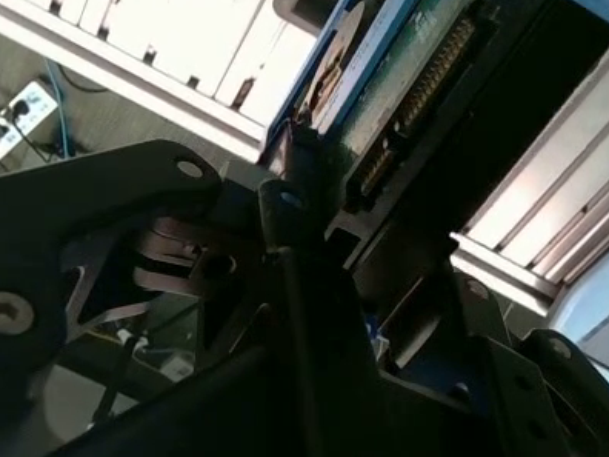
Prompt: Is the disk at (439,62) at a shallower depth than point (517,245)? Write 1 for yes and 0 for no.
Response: 1

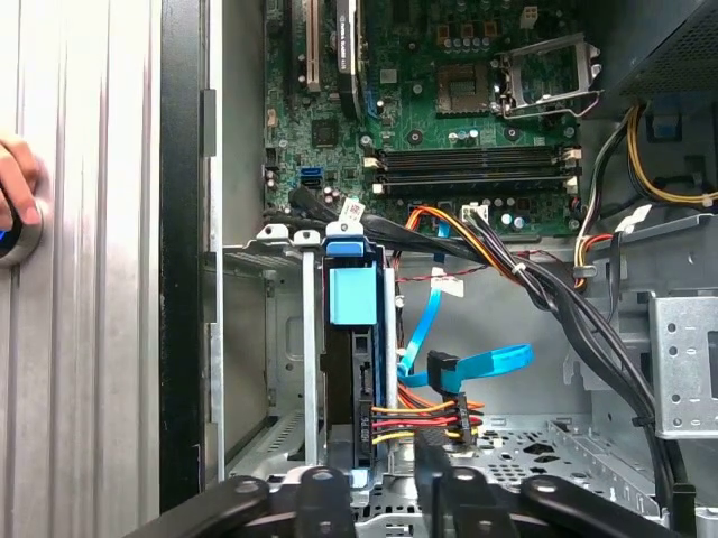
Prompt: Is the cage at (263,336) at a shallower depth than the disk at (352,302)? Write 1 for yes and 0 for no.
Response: 0

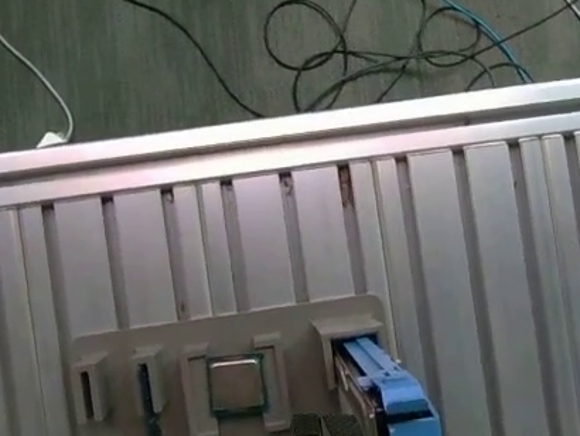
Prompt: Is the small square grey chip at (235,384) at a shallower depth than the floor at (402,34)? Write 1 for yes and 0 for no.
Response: 1

